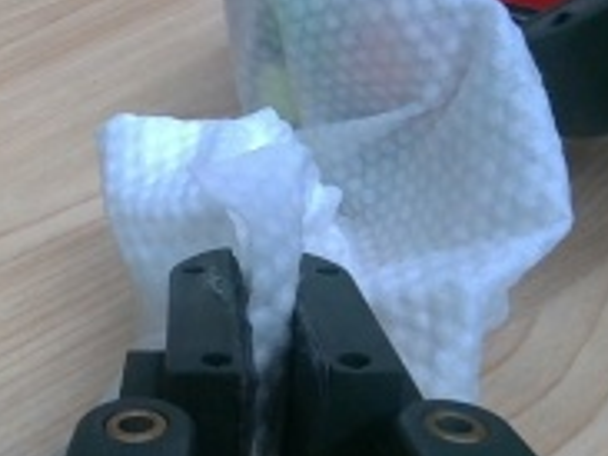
**How far does the crumpled white wipe @ 380,174 lie from the point of view of this shot in metres? Number only.**
0.118

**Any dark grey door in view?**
No

**Camera distance of point 586,181 in metres? Number only.**
0.188

**How much distance separates the camera from point 290,131 in metres? Number only.**
0.117

